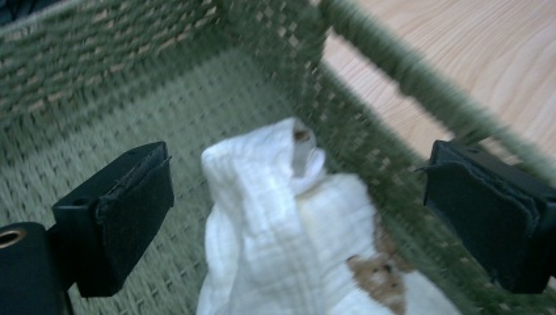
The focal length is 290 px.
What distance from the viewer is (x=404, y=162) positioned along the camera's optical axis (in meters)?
0.157

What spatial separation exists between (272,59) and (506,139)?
6.96 inches

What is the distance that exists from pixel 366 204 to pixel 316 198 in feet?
0.123

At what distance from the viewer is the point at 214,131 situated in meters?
0.233

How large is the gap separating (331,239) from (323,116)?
87 millimetres

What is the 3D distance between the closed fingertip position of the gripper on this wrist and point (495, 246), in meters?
0.064

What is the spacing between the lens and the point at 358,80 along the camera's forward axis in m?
0.257

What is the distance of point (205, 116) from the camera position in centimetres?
24.1

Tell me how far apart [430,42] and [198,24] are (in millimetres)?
225

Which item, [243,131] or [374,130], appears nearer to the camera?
[374,130]

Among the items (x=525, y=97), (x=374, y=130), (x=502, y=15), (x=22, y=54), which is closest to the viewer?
(x=374, y=130)

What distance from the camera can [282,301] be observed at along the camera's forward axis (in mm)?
157

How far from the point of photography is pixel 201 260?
0.190 metres

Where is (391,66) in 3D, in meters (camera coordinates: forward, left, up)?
(0.118, -0.047, 0.038)

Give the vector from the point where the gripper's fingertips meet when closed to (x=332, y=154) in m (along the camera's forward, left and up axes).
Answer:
(0.110, -0.032, 0.005)

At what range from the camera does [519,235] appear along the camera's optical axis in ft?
0.205

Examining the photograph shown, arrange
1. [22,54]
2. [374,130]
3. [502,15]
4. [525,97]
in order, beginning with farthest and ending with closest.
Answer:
[502,15], [525,97], [22,54], [374,130]

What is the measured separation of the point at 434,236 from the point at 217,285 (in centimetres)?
13.4

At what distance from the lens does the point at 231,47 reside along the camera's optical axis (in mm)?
270

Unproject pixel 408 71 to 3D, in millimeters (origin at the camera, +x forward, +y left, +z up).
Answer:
(113, -52, 34)

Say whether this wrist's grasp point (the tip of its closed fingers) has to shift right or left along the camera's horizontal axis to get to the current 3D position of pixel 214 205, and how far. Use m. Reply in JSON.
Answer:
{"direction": "left", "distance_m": 0.053}

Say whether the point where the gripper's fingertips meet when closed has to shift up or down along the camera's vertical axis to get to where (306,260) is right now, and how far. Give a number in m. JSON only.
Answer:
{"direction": "down", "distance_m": 0.054}

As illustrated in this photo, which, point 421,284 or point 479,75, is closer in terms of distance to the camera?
point 421,284

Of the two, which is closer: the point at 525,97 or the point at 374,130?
the point at 374,130

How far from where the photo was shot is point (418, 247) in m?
0.186

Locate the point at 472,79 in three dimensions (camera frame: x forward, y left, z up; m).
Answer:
(0.255, -0.176, 0.071)

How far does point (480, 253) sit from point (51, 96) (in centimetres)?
31.8
